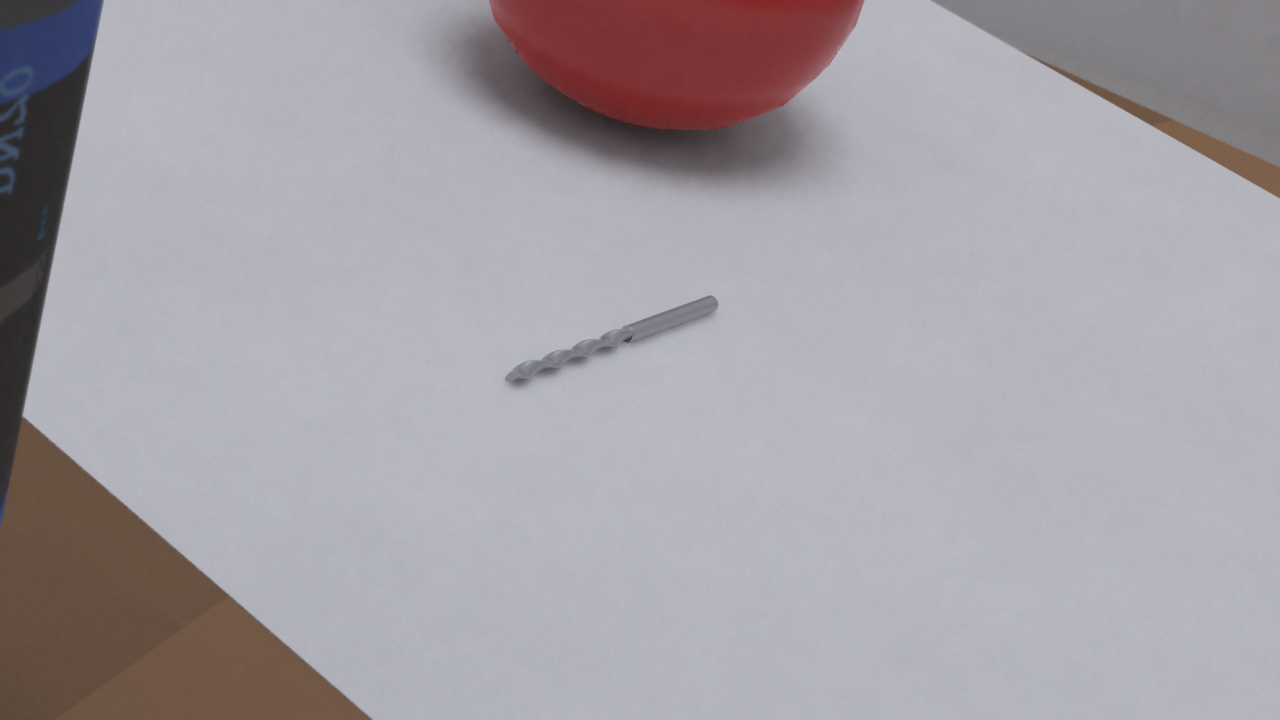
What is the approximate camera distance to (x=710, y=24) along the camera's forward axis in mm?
500

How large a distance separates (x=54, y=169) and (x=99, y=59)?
0.26 m

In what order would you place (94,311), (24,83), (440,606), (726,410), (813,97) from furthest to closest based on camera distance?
1. (813,97)
2. (726,410)
3. (94,311)
4. (440,606)
5. (24,83)

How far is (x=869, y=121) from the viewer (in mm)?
579

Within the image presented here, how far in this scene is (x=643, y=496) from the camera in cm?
41.3

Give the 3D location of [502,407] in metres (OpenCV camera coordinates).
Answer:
(-0.022, 0.008, 0.425)

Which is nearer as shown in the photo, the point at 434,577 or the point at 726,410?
the point at 434,577

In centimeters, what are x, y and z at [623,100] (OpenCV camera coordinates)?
(-0.3, -5.1, 51.6)

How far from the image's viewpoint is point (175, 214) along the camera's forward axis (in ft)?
1.48

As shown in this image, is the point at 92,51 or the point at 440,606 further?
the point at 440,606

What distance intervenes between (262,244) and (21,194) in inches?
8.26

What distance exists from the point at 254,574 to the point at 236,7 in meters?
0.20

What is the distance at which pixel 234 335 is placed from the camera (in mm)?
421

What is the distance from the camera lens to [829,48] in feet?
1.71

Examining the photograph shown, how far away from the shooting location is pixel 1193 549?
44.9 cm

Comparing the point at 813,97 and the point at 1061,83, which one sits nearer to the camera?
the point at 813,97

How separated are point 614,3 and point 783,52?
0.116 ft

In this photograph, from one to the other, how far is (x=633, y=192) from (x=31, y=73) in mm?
283

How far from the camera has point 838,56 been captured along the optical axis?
1.996ft

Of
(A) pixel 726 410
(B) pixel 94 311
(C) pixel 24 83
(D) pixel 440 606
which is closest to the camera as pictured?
(C) pixel 24 83

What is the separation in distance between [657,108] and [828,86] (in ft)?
0.28

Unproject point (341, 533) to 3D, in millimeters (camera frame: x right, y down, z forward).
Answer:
(-43, 25, 381)

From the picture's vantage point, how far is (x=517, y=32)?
52.0 centimetres
